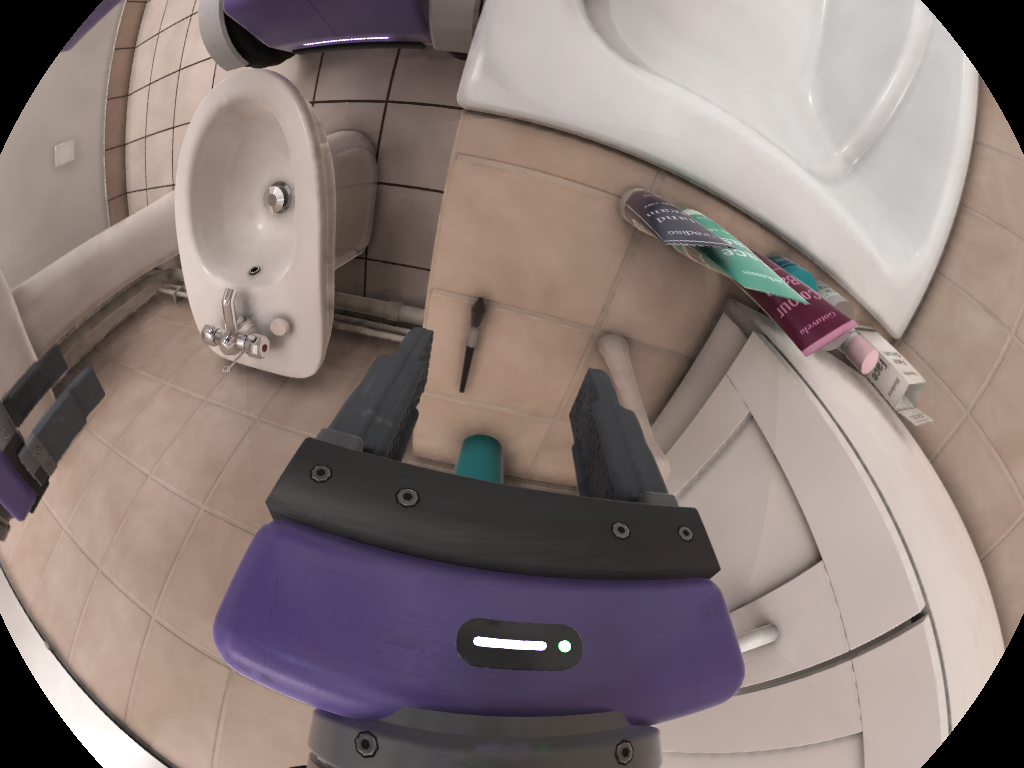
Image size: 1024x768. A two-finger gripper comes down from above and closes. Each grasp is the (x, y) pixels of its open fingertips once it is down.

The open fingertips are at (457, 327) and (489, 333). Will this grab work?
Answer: Yes

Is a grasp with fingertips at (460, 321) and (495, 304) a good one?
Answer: Yes

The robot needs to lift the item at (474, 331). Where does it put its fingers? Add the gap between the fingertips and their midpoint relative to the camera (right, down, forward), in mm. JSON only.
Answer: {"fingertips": [[455, 343], [489, 344]], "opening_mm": 42, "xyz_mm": [-47, -48, 399]}

